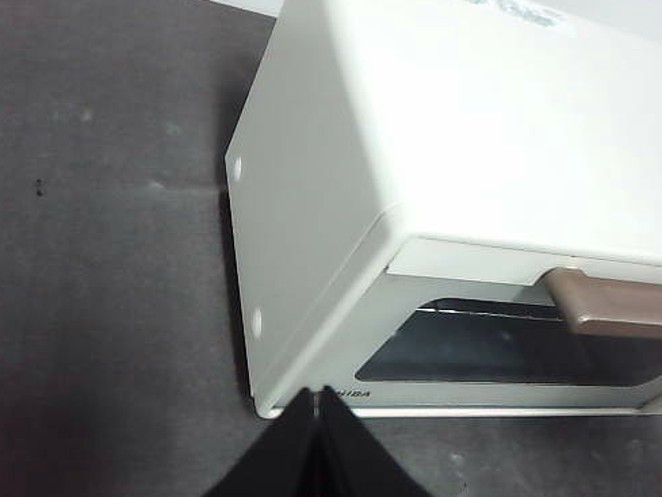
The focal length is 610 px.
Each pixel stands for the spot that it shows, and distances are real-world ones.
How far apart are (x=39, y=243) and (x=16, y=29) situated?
22.2 cm

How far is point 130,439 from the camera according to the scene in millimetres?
339

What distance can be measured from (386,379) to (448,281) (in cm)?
10.7

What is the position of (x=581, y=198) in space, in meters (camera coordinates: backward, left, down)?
(-0.273, -0.110, -0.022)

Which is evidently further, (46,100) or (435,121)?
(46,100)

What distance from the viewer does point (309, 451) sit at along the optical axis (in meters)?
0.101

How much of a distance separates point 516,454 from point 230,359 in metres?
0.214

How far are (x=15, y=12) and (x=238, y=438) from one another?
406 mm

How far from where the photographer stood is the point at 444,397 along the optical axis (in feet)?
1.251

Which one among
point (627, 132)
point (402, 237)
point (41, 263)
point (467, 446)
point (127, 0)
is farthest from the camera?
point (127, 0)

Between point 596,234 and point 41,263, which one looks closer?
point 596,234

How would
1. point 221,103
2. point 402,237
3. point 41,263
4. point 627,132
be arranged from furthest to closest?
point 221,103 → point 41,263 → point 627,132 → point 402,237

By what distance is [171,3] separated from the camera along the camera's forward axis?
0.613 metres

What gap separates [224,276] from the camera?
43.3 centimetres

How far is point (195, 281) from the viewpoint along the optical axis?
0.421 meters

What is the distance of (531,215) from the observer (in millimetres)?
251

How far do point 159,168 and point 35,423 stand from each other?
215mm

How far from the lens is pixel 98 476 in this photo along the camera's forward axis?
0.321 metres

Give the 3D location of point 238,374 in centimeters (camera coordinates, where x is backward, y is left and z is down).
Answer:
(-39.0, 5.9, 8.1)

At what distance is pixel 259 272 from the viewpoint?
1.187 feet

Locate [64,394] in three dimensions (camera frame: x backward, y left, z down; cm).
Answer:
(-34.0, 14.8, 8.1)

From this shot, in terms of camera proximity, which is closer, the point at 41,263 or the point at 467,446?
the point at 41,263

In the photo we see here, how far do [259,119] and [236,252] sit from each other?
0.088 meters
